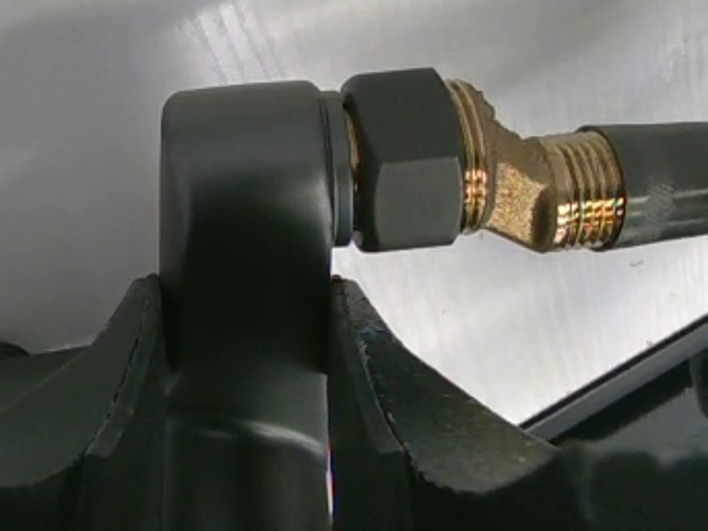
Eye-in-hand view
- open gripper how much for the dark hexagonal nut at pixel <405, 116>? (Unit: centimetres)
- Approx. 1.5 centimetres
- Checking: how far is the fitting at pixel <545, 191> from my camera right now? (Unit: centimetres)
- Approx. 12.6 centimetres
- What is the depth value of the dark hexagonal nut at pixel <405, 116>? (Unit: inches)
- Approx. 4.8 inches
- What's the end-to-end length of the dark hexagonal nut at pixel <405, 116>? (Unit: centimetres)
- Approx. 2.7 centimetres
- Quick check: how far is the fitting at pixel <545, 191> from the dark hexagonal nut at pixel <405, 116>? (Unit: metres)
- Approx. 0.026 metres
